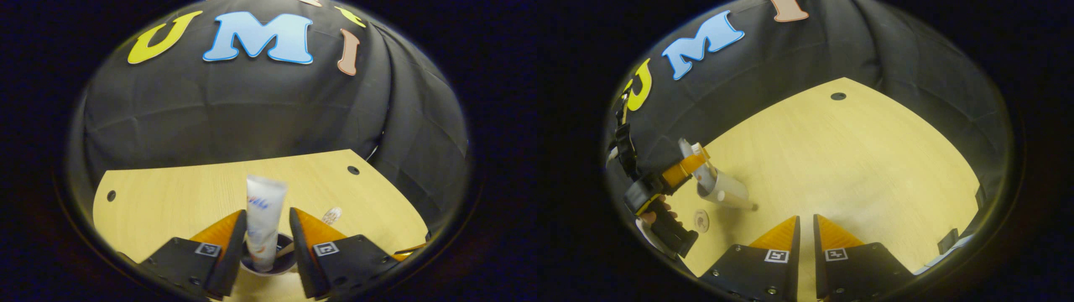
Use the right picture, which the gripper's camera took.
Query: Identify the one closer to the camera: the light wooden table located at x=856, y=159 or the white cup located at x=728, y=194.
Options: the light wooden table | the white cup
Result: the white cup
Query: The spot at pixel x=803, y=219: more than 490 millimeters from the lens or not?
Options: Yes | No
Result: No
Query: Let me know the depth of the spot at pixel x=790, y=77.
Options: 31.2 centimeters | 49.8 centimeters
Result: 49.8 centimeters
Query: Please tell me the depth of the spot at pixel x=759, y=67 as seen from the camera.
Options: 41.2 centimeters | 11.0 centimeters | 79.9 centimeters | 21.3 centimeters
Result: 41.2 centimeters
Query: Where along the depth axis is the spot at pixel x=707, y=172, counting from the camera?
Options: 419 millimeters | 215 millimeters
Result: 215 millimeters
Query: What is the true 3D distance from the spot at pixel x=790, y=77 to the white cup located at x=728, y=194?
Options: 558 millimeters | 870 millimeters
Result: 558 millimeters
